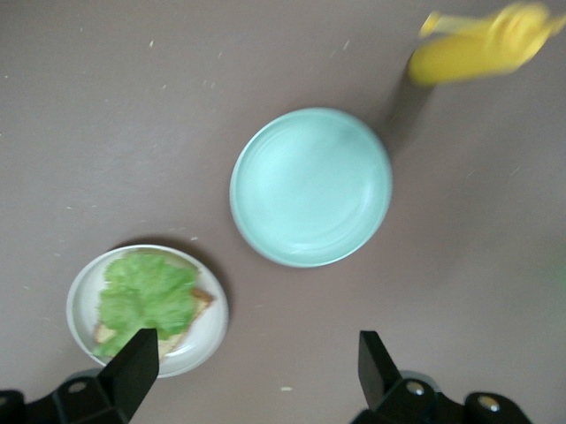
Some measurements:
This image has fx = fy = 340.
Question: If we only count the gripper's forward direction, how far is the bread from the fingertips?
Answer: 27.8 cm

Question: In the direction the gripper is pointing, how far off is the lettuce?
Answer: 27.6 cm

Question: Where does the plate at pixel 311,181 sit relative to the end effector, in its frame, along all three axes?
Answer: 4.8 cm to the right; 6.8 cm up; 28.8 cm forward

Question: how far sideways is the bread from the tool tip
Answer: 23.0 cm to the left

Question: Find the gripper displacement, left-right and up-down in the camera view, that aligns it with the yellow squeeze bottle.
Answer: 18.9 cm to the right; 18.9 cm up

